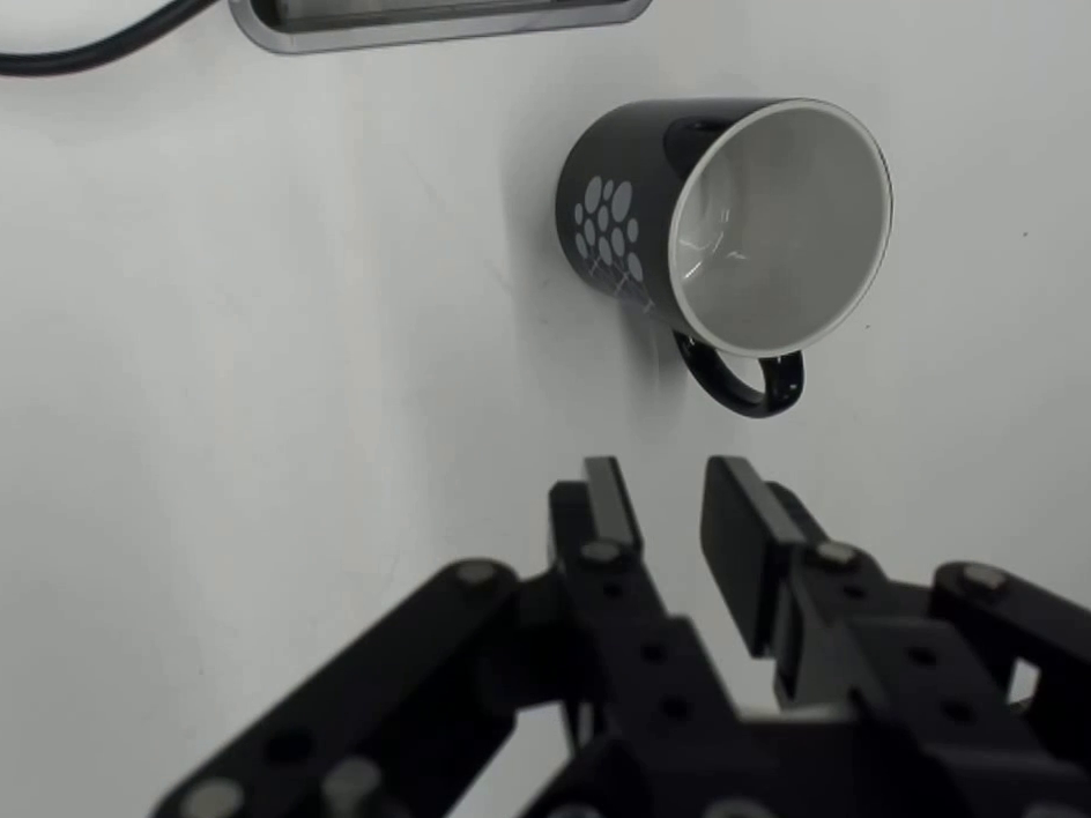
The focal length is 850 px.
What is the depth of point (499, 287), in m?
0.353
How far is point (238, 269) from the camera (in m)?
0.318
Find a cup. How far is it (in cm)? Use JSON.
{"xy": [724, 192], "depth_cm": 35.7}
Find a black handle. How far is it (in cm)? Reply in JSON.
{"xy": [749, 402], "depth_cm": 33.1}
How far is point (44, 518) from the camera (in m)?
0.325
